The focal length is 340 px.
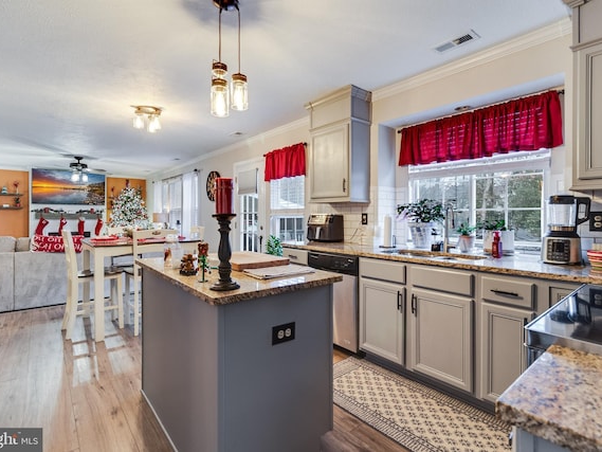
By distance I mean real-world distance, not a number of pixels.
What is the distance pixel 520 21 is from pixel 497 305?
5.95ft

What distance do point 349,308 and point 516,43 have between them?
92.9 inches

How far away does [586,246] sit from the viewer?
7.08 ft

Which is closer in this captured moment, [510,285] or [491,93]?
[510,285]

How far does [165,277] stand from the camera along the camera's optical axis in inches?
67.4

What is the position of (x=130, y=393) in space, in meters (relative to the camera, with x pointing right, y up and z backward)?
(-1.19, -1.17, -2.39)

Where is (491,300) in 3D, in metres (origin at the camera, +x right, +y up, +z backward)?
(1.16, -0.45, -2.03)

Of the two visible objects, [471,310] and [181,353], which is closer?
[181,353]

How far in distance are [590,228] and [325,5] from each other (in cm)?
216

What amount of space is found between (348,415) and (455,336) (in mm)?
859

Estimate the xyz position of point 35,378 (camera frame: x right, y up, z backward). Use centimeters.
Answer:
(-199, -114, -258)

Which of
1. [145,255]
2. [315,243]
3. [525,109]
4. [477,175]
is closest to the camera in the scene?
[525,109]

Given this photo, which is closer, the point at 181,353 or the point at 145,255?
the point at 181,353

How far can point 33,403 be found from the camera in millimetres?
2230

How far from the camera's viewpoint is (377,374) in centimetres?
263

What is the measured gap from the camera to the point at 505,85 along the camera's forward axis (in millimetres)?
2471

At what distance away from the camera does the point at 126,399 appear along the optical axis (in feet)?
7.57

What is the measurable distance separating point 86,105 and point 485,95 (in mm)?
4012

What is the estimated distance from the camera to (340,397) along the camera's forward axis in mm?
2302

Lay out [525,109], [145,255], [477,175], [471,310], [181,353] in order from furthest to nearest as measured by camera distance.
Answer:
[145,255]
[477,175]
[525,109]
[471,310]
[181,353]

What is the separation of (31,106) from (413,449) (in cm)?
486

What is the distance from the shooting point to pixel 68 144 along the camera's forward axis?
18.9ft

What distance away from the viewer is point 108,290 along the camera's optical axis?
15.8 ft
